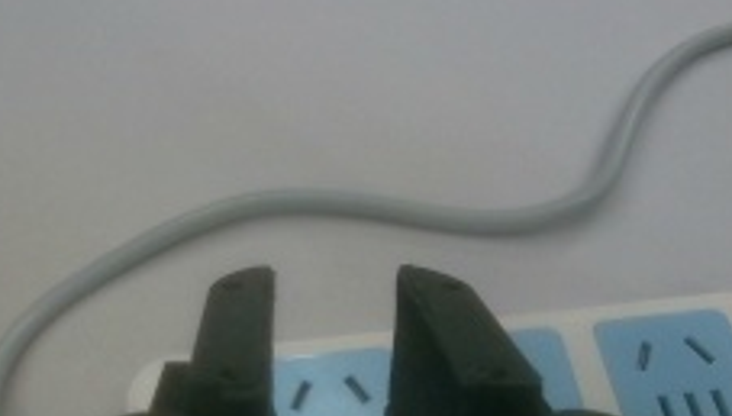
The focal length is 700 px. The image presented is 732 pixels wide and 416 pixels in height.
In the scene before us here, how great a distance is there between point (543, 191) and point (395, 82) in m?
0.069

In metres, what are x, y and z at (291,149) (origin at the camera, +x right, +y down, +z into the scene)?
(-0.027, -0.020, 0.249)

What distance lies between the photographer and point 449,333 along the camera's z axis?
0.281 feet

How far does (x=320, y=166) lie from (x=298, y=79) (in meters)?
0.042

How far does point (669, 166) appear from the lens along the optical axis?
253 millimetres

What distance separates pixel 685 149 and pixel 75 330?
21.1 cm

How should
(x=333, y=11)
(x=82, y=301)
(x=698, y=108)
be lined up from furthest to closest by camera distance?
(x=333, y=11) > (x=698, y=108) > (x=82, y=301)

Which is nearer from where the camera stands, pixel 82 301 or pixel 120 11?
pixel 82 301

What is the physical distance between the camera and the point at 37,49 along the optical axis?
0.274 m

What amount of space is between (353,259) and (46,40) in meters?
0.160

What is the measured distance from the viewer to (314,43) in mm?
280

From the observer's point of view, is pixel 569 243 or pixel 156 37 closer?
pixel 569 243

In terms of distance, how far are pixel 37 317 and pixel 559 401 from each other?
0.492ft

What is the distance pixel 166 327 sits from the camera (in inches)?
8.12

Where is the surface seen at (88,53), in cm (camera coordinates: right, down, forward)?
(-11.0, -6.2, 27.4)

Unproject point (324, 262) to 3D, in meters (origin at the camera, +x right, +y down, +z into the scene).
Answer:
(-0.014, 0.018, 0.223)

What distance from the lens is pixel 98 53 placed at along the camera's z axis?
10.78 inches

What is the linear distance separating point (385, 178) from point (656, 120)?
0.099 metres

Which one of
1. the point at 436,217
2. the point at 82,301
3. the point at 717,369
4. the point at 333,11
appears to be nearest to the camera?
the point at 717,369

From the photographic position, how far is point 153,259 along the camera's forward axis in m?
0.220

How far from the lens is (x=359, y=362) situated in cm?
17.2

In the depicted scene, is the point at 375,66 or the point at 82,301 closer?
the point at 82,301

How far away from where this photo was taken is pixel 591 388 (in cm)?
17.1
